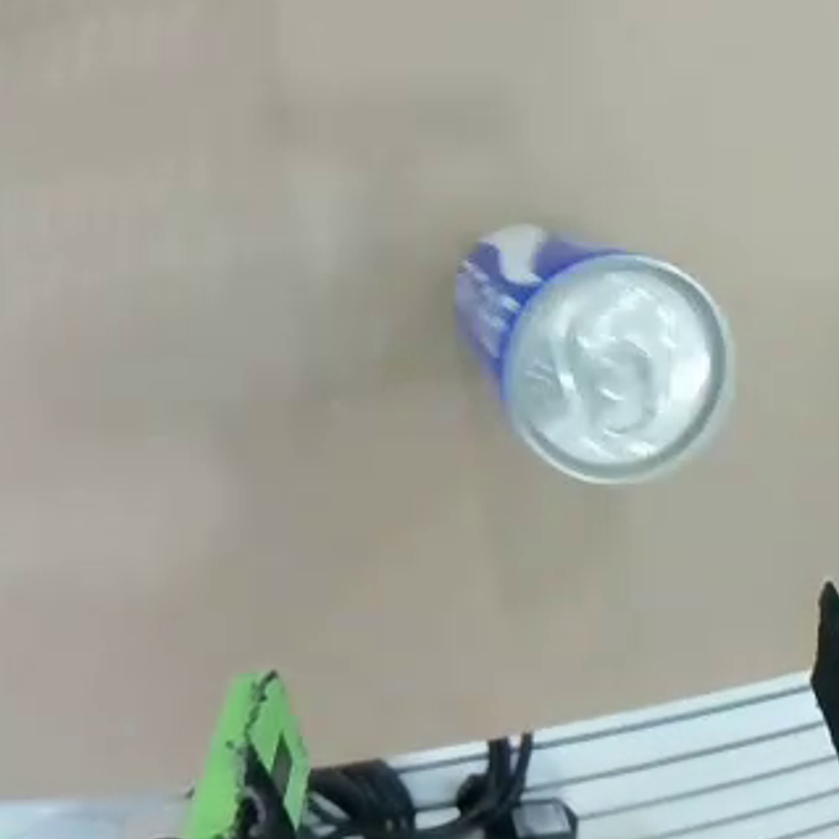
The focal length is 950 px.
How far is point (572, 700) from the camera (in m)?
0.382
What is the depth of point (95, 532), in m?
0.336
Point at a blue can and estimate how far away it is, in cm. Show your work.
Location: (593, 361)
Edge pixels: (559, 469), (615, 247)
Size in pixels = √((615 − 559)² + (469 − 247)²) = 229 px
Actual size ≈ 5.0 cm
Distance = focal length × actual size / size in pixels = 950 × 5.0 / 229 = 20.7 cm
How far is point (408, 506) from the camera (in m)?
0.351
